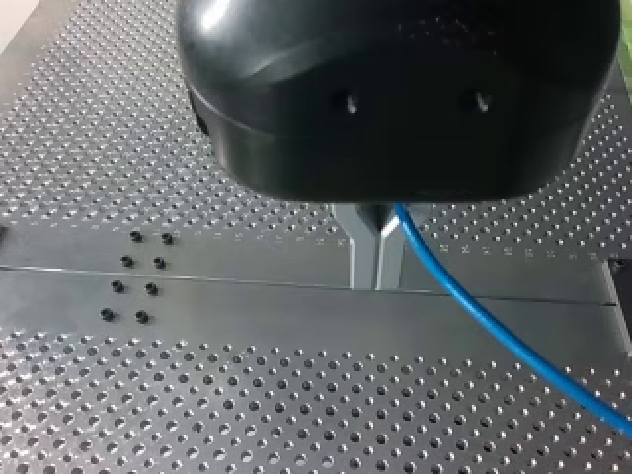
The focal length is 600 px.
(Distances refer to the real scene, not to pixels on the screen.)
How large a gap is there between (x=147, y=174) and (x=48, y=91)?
0.20 m

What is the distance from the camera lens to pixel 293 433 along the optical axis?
0.45 metres

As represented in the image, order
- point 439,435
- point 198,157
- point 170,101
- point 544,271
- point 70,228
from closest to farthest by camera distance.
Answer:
1. point 439,435
2. point 544,271
3. point 70,228
4. point 198,157
5. point 170,101

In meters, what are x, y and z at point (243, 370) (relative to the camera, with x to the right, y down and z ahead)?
(-0.059, 0.109, 0.487)

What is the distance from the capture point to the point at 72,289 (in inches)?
21.31

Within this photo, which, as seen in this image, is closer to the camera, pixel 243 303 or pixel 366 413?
pixel 366 413

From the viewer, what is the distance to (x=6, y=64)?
774mm

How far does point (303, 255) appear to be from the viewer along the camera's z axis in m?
0.57

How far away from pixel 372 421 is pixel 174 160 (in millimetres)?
357

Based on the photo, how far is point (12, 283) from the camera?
1.791ft

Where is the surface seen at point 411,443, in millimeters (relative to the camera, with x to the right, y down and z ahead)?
(72, 155, 447)

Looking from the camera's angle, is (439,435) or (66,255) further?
(66,255)

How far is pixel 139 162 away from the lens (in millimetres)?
653

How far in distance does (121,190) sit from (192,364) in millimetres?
225

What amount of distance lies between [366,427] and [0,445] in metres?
0.27

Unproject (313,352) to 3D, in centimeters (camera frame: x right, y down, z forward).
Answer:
(-0.2, 9.6, 49.7)

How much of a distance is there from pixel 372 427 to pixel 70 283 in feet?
0.98

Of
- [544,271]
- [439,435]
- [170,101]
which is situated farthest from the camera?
[170,101]

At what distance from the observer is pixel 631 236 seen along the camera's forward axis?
58.2 centimetres

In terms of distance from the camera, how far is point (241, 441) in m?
0.45

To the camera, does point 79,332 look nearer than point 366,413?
No

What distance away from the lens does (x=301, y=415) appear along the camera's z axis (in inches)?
18.16

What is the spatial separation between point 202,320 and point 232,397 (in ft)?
0.26
